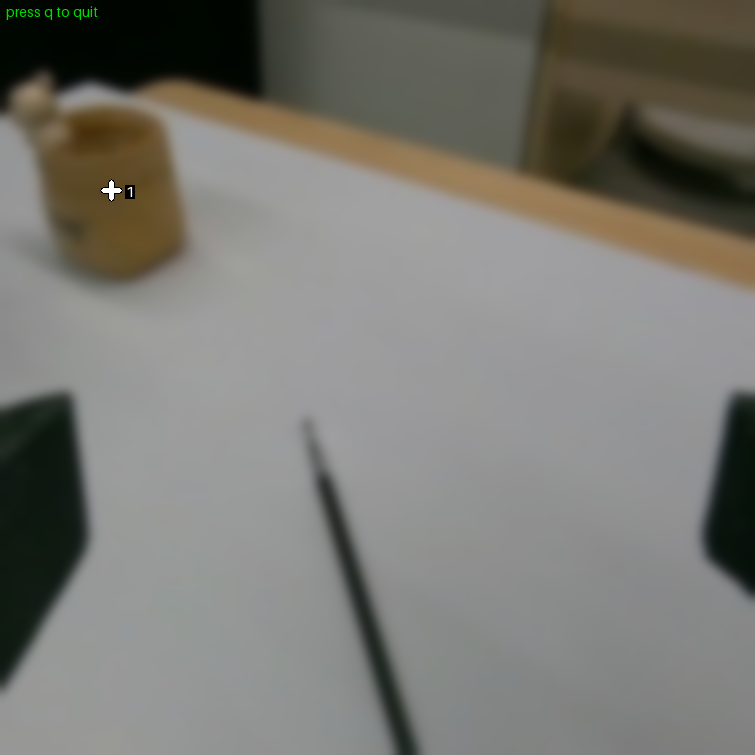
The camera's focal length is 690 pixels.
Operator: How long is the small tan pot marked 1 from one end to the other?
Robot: approx. 10.9 centimetres
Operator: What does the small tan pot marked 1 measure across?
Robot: approx. 7.6 centimetres
